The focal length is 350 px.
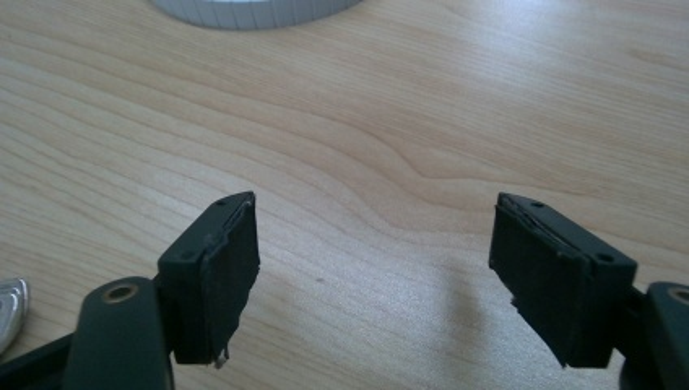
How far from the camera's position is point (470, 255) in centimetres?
12.3

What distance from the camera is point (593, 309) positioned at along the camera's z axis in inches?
2.52

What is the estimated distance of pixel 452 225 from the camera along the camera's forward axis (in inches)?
5.08

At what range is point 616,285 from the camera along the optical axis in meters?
0.062

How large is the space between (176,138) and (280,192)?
0.181 feet

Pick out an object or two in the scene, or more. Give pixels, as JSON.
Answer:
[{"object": "key", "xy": [8, 299]}]

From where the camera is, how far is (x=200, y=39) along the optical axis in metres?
0.185

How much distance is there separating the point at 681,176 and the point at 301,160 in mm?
149

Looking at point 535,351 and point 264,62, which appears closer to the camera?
point 535,351

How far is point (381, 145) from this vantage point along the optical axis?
0.483 feet

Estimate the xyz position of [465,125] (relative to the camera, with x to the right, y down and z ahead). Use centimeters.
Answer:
(5.2, -2.9, 15.1)

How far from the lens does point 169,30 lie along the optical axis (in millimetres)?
190

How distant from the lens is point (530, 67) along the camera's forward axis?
0.549 ft

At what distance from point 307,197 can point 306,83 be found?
0.201ft

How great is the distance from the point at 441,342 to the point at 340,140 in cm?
8.5

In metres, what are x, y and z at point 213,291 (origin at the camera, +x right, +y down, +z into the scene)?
(-0.025, 0.019, 0.067)

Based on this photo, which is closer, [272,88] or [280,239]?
[280,239]

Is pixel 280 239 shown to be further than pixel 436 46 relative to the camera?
No
